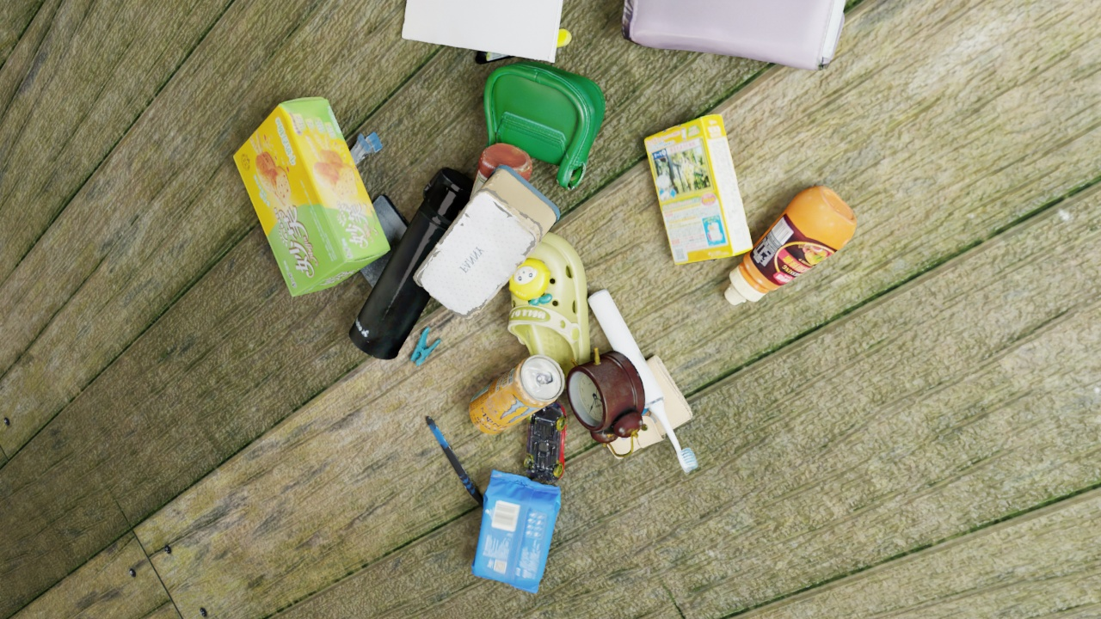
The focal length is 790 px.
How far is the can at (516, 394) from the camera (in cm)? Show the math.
Opposite edges: (474, 425), (560, 367)
Real span across the view ≈ 12.2 cm
Span in the image = √((560 − 474)² + (425 − 367)²) = 104 px
Distance = focal length × real span ÷ span in the image = 790 × 12.2 ÷ 104 = 92.7 cm
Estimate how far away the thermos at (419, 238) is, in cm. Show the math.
Opposite edges: (458, 171), (370, 355)
Real span across the view ≈ 25.0 cm
Span in the image = √((458 − 370)² + (355 − 171)²) = 204 px
Distance = focal length × real span ÷ span in the image = 790 × 25.0 ÷ 204 = 96.8 cm
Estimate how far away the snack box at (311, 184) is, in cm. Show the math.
Opposite edges: (274, 108), (345, 280)
Real span across the view ≈ 23.6 cm
Span in the image = √((345 − 274)² + (280 − 108)²) = 186 px
Distance = focal length × real span ÷ span in the image = 790 × 23.6 ÷ 186 = 100.2 cm
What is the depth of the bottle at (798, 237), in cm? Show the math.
Opposite edges: (832, 190), (732, 304)
Real span across the view ≈ 15.2 cm
Span in the image = √((832 − 732)² + (304 − 190)²) = 152 px
Distance = focal length × real span ÷ span in the image = 790 × 15.2 ÷ 152 = 79.0 cm
